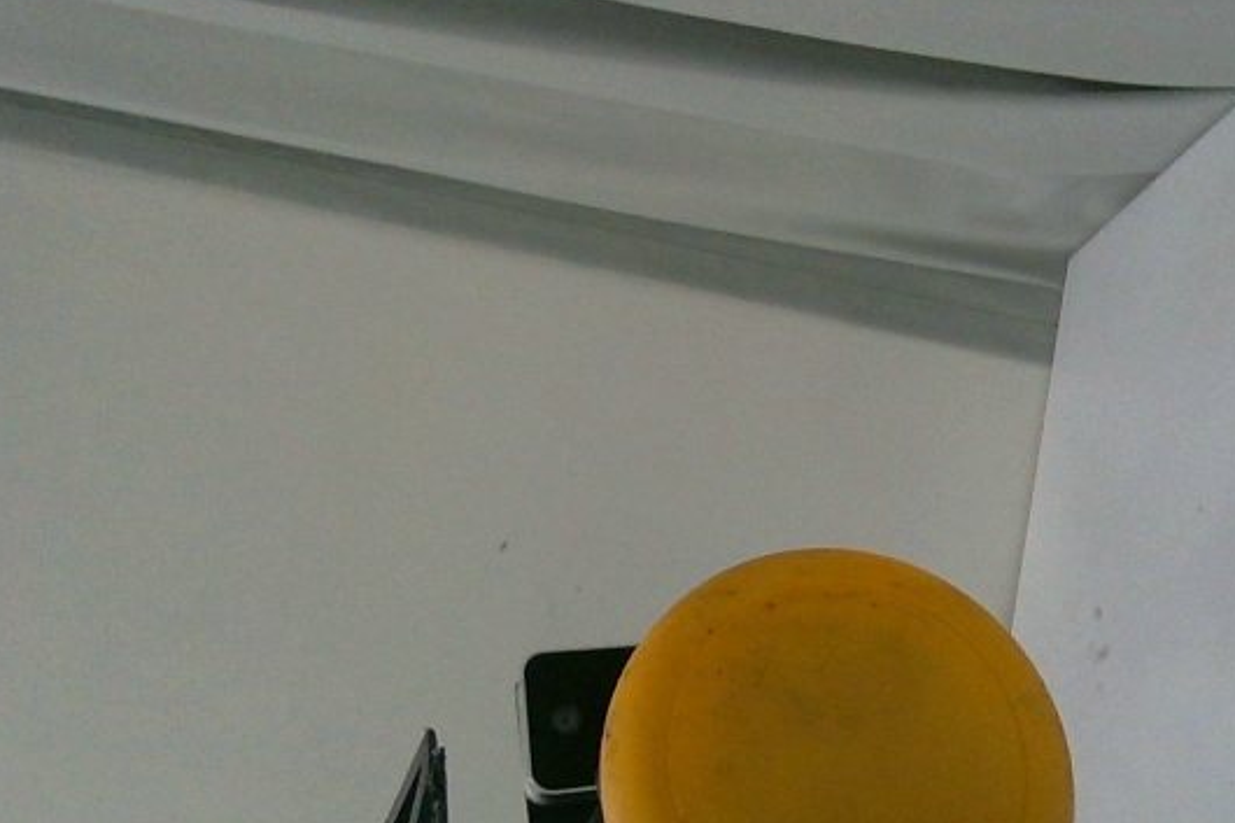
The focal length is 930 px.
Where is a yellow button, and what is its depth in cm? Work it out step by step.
Pixel: (837, 779)
Endpoints: (602, 788), (1070, 788)
Apparent span = 1070 - 602 = 468 px
Physical span ≈ 3.5 cm
Distance = focal length * physical span / apparent span = 930 * 3.5 / 468 = 7.0 cm
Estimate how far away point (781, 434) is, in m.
0.78
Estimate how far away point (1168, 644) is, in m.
0.53
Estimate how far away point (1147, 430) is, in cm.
59.8
